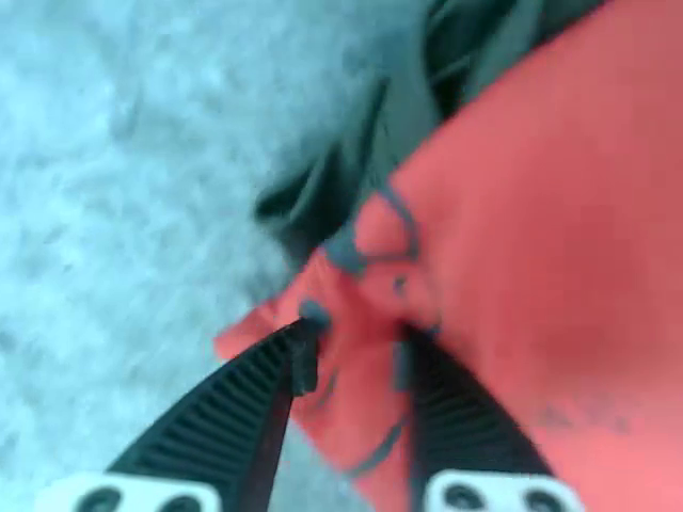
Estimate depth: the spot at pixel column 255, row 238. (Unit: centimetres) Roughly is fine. It's 13 cm away.
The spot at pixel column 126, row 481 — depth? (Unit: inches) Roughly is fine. 3 in or so.
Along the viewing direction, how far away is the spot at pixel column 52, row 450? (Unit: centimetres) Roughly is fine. It's roughly 19 cm from the lens.
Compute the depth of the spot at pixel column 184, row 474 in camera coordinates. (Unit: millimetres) It's roughly 80 mm from the lens.
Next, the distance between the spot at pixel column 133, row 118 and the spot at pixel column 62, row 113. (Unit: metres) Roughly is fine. Roughly 0.02 m.
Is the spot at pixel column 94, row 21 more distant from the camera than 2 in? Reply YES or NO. YES
